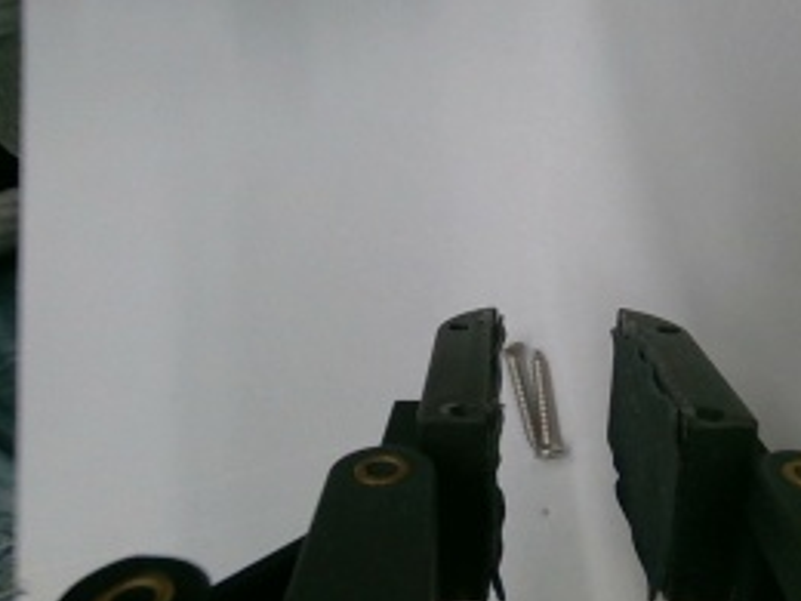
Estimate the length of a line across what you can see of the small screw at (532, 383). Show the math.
Actual span ≈ 2.7 cm
Opposite edges: (523, 343), (550, 457)
Apparent span = sqrt((550 - 523)^2 + (457 - 343)^2) = 117 px
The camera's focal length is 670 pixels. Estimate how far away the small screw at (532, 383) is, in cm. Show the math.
Depth = focal length * actual span / apparent span = 670 * 2.7 / 117 = 15.5 cm
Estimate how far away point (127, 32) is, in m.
0.209
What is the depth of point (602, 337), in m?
0.154
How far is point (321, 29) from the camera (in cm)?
19.6
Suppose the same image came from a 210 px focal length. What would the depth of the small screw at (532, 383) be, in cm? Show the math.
Depth = focal length * actual span / apparent span = 210 * 2.7 / 117 = 4.8 cm
